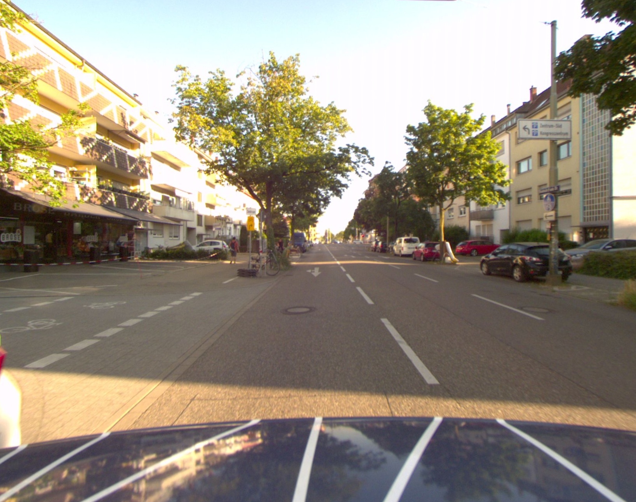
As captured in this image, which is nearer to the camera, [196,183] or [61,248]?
[61,248]

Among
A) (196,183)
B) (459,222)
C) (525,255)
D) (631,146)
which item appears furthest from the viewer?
(459,222)

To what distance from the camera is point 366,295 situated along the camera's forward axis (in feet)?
32.5

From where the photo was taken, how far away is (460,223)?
4621 centimetres

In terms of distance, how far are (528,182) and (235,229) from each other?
4286cm

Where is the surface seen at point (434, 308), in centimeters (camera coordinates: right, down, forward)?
(258, 128, 791)

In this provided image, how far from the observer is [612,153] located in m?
21.6

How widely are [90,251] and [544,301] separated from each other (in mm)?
22169

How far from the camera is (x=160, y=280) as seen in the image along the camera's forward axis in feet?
46.0

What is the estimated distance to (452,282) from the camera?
43.7 ft

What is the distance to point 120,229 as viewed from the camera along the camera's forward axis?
2625 centimetres

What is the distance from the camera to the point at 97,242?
71.1ft

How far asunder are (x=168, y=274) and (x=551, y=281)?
1529 centimetres

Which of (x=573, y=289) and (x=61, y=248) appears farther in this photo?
(x=61, y=248)

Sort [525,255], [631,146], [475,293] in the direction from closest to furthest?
[475,293] < [525,255] < [631,146]

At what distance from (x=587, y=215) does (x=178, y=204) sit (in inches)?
1343

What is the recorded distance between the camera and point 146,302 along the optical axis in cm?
960

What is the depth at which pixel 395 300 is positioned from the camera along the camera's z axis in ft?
29.4

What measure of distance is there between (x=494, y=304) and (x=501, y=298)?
1.13 m

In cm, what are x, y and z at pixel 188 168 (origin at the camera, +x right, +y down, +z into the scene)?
(-1385, -871, 3732)

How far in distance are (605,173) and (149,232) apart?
108 ft

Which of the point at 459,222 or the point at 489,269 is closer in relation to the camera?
the point at 489,269

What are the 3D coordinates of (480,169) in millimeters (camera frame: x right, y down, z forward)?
(9974, -4984, 21536)
